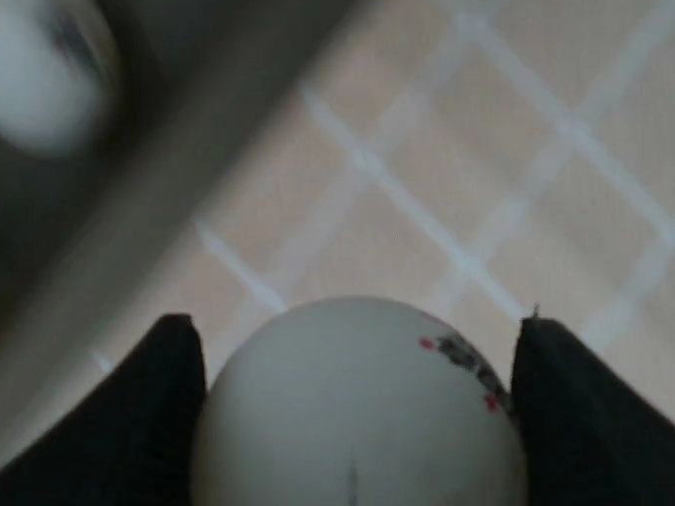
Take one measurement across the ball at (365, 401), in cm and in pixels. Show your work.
True size ≈ 3.2 cm
Opposite edges: (206, 401), (509, 401)
Size in the image = 509 − 206 = 303 px
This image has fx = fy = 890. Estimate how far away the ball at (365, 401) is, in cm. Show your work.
Depth = focal length × true size / size in the image = 890 × 3.2 / 303 = 9.4 cm
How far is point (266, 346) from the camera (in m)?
0.094
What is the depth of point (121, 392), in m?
0.094
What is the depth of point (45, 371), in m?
0.169
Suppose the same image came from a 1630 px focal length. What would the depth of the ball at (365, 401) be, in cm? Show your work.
Depth = focal length × true size / size in the image = 1630 × 3.2 / 303 = 17.2 cm
